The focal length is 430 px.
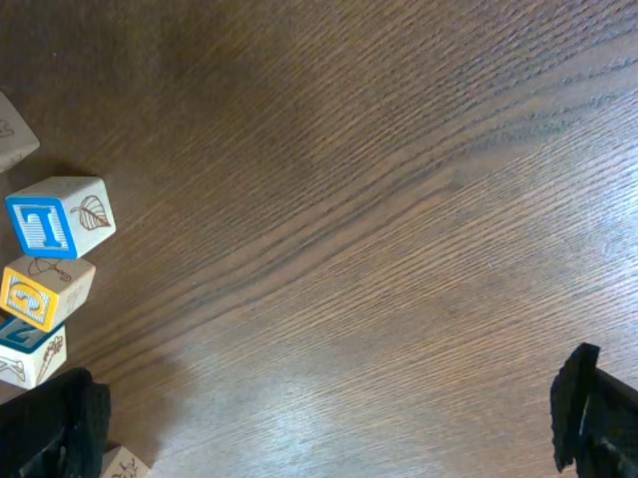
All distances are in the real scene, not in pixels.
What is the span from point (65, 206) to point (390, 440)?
0.213 metres

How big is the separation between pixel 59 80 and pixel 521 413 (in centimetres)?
28.0

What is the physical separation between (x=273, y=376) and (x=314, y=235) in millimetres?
95

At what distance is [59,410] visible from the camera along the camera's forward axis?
75 mm

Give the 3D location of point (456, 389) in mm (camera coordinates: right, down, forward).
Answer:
(72, 79, 227)

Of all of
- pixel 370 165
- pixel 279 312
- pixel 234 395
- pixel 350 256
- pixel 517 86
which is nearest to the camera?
pixel 517 86

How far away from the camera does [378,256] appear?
202 mm

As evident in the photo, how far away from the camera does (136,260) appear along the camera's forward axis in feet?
0.752

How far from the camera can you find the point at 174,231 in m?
0.216

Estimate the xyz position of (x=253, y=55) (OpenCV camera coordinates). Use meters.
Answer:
(-0.027, -0.074, 0.173)

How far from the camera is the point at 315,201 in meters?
0.195

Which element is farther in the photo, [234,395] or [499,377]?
[234,395]

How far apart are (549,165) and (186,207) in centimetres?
16.0

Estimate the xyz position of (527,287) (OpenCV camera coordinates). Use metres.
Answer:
(0.093, 0.022, 0.195)

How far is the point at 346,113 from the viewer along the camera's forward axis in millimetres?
176

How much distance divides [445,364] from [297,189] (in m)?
0.117

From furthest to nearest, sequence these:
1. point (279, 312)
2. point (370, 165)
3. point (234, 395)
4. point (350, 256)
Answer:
point (234, 395) → point (279, 312) → point (350, 256) → point (370, 165)

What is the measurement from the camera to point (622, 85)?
0.155 m

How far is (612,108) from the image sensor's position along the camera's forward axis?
0.520 ft

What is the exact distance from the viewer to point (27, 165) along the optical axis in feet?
0.706

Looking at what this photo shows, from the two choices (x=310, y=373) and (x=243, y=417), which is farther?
(x=243, y=417)

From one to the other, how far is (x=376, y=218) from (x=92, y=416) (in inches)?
5.38
